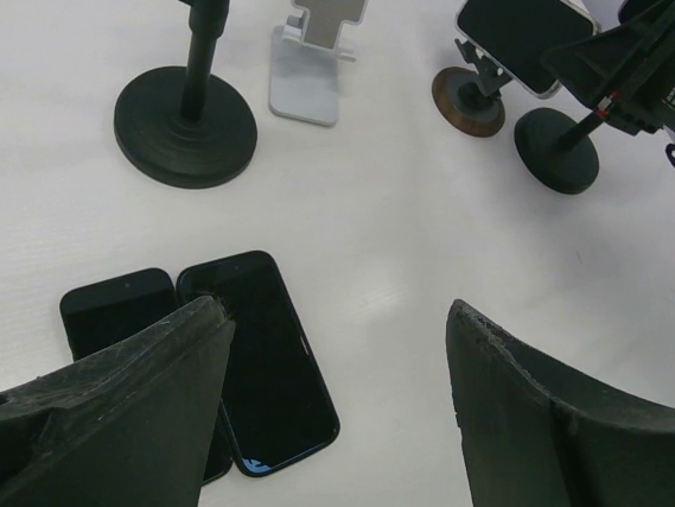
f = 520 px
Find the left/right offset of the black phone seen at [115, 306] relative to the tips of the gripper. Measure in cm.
15.3 to the left
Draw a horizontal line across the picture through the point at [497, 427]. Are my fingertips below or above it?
above
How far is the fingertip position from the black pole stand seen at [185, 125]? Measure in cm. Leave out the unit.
30.7
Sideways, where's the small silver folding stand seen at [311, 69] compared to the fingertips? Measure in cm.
3.8 to the left
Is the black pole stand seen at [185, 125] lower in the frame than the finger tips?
no
